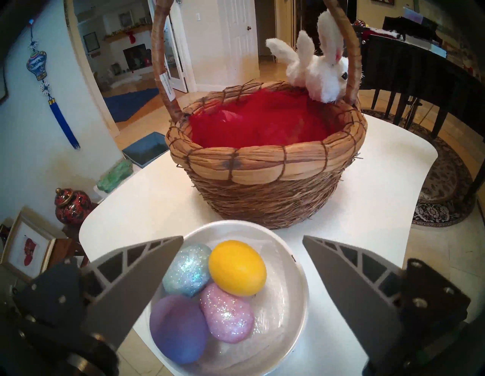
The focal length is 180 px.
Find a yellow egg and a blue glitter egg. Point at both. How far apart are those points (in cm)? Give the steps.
Yellow egg: pixel (237, 267), depth ≈ 13.4 cm
Blue glitter egg: pixel (187, 270), depth ≈ 15.4 cm
Offset in the image plane ≈ 4.5 cm
Depth offset = 15.4 - 13.4 = 2.0 cm
Straight-line distance = sqrt(offset in the image plane^2 + depth offset^2) = sqrt(4.5^2 + 2.0^2) = 4.9 cm
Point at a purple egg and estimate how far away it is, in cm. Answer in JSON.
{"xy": [176, 332], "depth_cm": 11.0}
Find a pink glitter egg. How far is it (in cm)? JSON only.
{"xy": [227, 316], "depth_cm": 13.1}
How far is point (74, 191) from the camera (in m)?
0.885
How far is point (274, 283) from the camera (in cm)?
18.3
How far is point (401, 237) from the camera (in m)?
0.210
